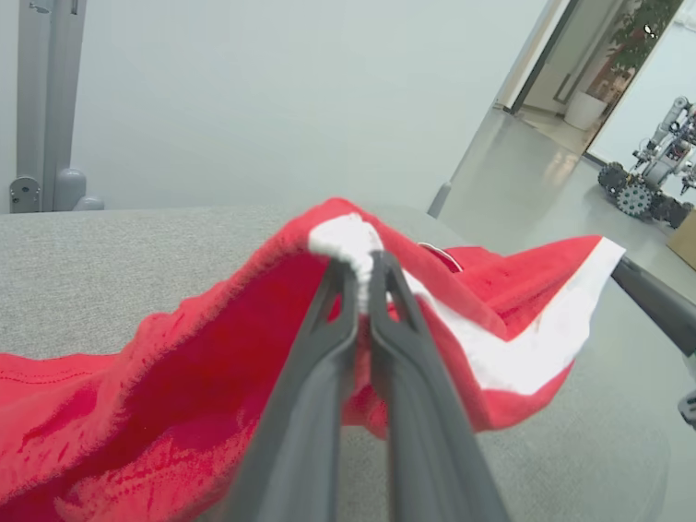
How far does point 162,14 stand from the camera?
22.12 inches

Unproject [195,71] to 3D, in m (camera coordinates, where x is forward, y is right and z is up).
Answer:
(0.647, -0.221, 0.276)

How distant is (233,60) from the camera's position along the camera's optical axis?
67.7 cm

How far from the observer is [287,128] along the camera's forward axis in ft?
2.615

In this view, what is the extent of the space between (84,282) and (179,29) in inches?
17.37

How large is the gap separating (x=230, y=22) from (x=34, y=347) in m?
0.546

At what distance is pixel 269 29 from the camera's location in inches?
26.52

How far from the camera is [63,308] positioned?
275 millimetres

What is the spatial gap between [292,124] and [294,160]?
7.3 centimetres

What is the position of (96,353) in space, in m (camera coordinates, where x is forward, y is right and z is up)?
(0.261, -0.145, -0.054)

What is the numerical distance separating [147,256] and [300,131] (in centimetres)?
53.4

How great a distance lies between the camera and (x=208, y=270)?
0.354 meters

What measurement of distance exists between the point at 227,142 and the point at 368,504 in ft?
2.057

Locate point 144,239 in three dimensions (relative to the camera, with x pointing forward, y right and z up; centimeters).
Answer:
(34.8, -15.7, 1.6)

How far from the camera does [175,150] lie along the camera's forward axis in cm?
69.6

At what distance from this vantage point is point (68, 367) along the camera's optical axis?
241 mm

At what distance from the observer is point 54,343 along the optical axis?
0.255m
